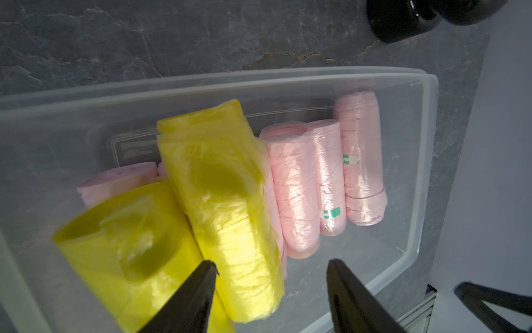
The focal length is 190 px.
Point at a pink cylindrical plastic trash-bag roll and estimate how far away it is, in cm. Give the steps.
Location: (355, 106)
Endpoints: (354, 93), (370, 225)
Size in pixels = √((370 - 354)² + (225 - 93)²) = 133 px
True size ≈ 14.3 cm
Distance from the camera = focal length × true size / size in pixels = 190 × 14.3 / 133 = 20.4 cm
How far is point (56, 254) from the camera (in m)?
0.150
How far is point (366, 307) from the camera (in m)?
0.064
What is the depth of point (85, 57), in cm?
13.5
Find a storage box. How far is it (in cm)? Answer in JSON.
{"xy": [74, 132], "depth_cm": 14.0}
